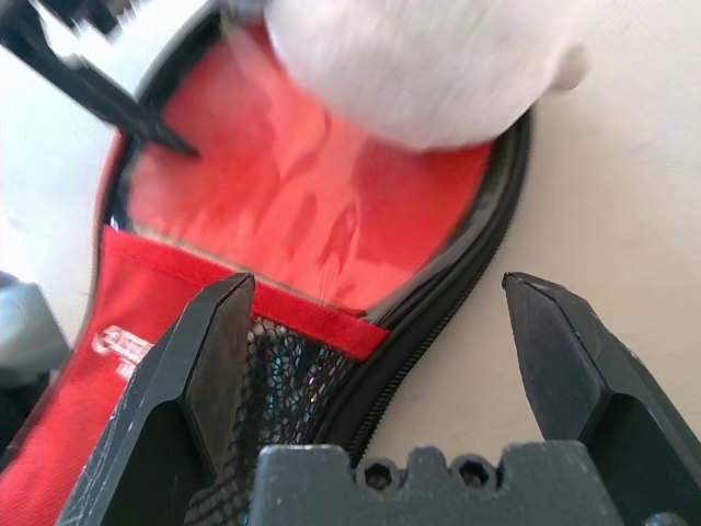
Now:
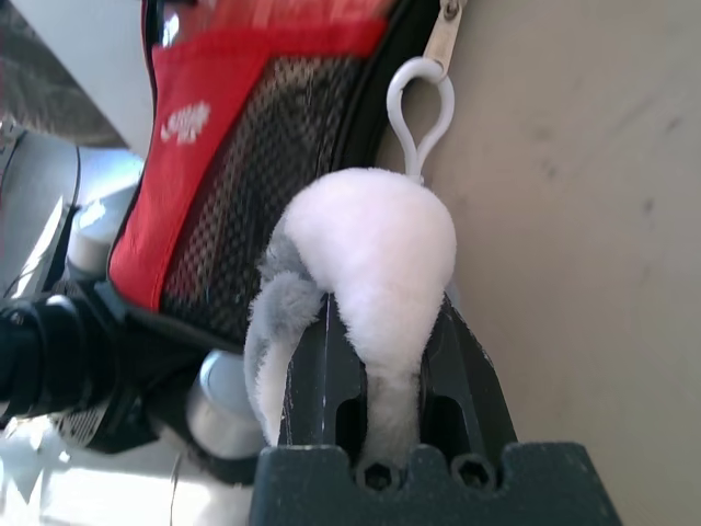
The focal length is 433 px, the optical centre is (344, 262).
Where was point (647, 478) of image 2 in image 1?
out of view
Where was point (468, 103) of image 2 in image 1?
[453, 392]
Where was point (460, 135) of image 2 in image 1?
[442, 423]
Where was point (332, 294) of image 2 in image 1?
out of view
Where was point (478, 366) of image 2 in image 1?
on the gripper
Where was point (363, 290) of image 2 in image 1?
out of view
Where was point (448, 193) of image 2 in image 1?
hidden
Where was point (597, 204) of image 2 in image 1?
out of view
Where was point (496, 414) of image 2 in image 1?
on the gripper
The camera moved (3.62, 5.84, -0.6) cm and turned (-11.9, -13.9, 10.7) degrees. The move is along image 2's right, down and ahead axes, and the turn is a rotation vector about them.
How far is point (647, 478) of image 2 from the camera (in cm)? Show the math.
Match in image 1: out of view, so can't triangulate
Depth by eye ≈ 11.0 cm
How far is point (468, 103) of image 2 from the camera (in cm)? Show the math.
Match in image 1: (453, 392)
Lens distortion: small
With the camera's turn undone = (453, 392) rotated by (11.9, 13.9, -10.7) degrees = (584, 273)
Parallax in y = 273 - 103 = 170 px
Pixels from centre = 273 - 262 = 11 px
Depth = (focal length × move down - pixels from centre × move ahead) / parallax = (433 × 5.84 - 11 × (-0.6)) / 170 = (2528.72 - (-6.6)) / 170 = 2535.32 / 170 = 14.9 cm
